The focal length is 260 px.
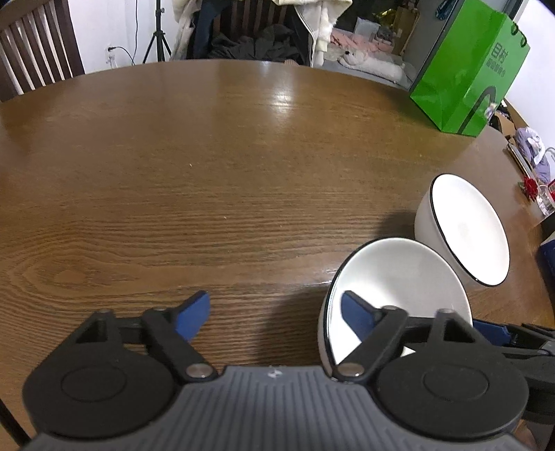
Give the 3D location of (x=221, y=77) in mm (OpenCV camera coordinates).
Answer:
(-78, -222, 320)

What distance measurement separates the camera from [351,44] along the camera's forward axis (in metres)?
2.282

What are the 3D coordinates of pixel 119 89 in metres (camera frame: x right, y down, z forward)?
(-0.223, -0.203, 0.279)

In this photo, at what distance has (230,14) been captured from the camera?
756 millimetres

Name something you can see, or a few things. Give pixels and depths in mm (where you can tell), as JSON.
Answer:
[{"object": "green paper bag", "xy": [468, 76], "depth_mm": 284}, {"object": "wooden chair", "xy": [31, 52]}, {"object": "brown wooden table", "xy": [208, 156], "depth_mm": 241}]

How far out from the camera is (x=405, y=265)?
164 millimetres

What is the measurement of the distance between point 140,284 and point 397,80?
2.940 meters

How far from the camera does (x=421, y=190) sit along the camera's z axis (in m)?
0.282

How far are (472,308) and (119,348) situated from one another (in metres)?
0.308

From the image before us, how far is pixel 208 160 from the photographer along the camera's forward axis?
0.784 ft

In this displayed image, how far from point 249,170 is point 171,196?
77 mm

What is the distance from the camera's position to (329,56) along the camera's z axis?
85.38 inches

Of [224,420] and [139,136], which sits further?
[139,136]

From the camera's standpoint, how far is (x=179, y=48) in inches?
32.37

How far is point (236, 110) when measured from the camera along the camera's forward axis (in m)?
0.285

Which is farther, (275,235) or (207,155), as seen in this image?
(207,155)

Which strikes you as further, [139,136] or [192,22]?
[192,22]

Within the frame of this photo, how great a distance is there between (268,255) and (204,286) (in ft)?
0.182
